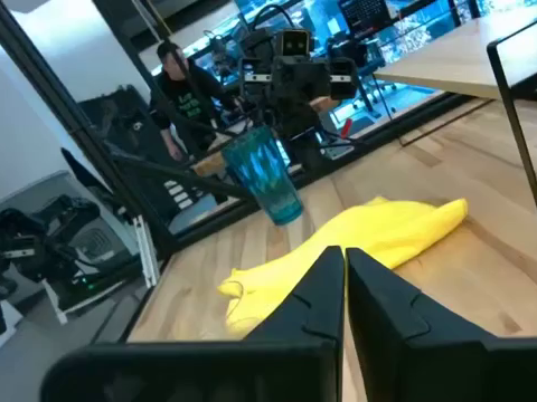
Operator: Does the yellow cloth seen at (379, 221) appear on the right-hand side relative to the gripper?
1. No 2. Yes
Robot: 2
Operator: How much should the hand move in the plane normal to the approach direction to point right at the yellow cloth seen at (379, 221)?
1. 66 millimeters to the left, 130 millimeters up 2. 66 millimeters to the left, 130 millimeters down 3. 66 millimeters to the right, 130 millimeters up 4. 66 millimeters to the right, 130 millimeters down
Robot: 4
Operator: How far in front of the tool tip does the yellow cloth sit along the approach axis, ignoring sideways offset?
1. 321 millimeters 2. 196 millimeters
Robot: 1
